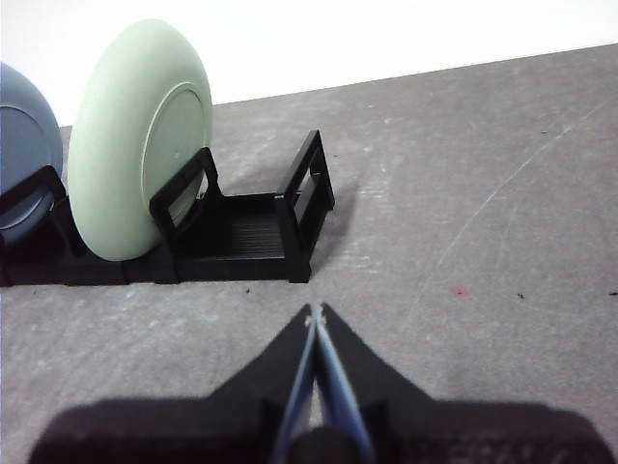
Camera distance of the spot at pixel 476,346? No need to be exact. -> 26 cm
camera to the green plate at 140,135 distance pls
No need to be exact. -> 30 cm
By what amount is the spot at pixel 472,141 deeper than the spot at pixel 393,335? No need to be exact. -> 20 cm
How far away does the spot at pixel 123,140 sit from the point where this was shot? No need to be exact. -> 29 cm
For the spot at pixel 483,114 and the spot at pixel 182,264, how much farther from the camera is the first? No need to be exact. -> 16 cm
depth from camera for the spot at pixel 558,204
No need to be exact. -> 35 cm
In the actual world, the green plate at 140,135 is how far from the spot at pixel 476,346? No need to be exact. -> 26 cm
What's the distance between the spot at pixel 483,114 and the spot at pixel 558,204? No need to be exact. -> 21 cm
